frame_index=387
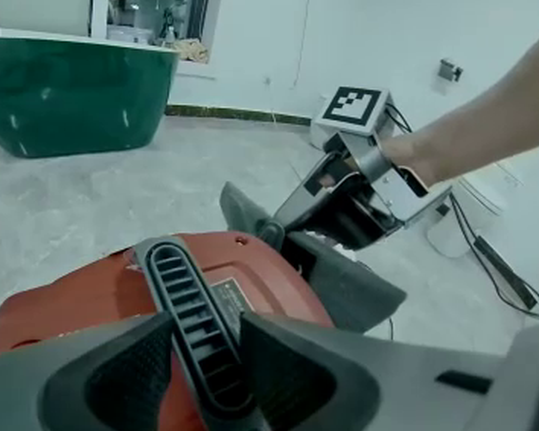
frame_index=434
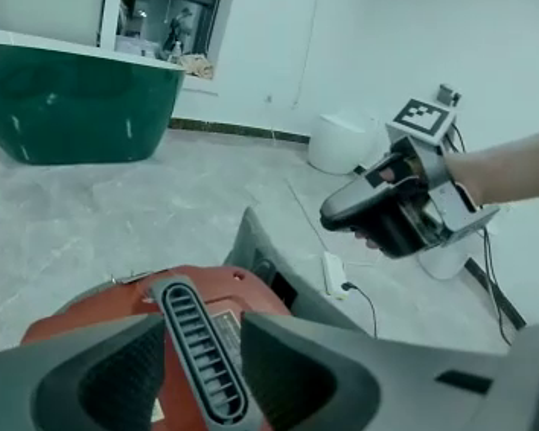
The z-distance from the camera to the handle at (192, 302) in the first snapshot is 4.4 in.
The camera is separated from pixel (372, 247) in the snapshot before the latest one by 44.2 in.
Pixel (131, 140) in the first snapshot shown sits 39.5 in from the camera.
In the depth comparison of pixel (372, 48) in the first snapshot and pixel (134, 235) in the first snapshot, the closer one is pixel (134, 235) in the first snapshot.
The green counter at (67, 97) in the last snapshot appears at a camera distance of 24.6 in.
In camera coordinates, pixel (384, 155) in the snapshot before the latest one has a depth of 8.7 in.
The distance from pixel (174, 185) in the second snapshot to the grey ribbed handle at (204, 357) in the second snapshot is 41.3 in.
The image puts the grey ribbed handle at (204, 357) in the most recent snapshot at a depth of 5.4 in.
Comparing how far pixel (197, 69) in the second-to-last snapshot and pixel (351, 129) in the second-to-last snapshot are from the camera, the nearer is pixel (351, 129) in the second-to-last snapshot.
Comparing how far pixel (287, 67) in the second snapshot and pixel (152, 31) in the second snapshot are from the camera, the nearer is pixel (152, 31) in the second snapshot.
